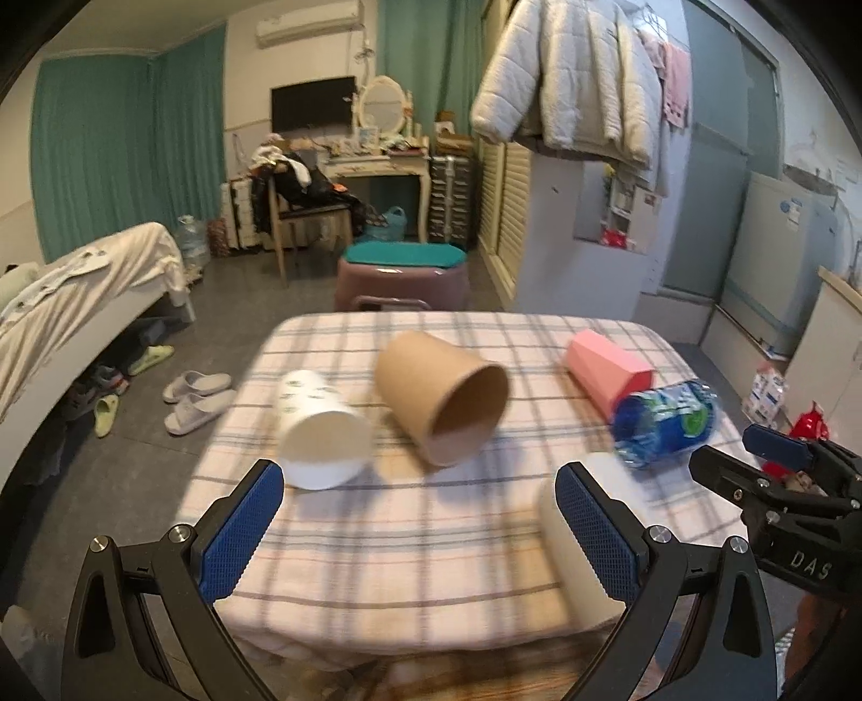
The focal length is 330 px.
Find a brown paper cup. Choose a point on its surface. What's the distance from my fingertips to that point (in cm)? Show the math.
Where the fingertips would meet: at (417, 455), depth ≈ 13.1 cm
Brown paper cup: at (442, 399), depth ≈ 21.1 cm
Forward = object depth − fingertip depth = 21.1 − 13.1 = 8.0 cm
Right of the fingertips ≈ 1.6 cm
Down from the fingertips ≈ -1.5 cm
Distance = √(forward² + right² + down²) = √(8.0² + 1.6² + (-1.5)²) = 8.3 cm
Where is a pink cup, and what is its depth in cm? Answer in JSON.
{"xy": [606, 372], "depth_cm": 28.0}
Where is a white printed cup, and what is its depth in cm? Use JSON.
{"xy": [318, 432], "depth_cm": 21.1}
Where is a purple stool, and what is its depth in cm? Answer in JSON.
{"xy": [402, 278], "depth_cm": 73.9}
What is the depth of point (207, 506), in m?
0.21
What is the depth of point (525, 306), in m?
1.33
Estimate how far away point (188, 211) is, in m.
2.49
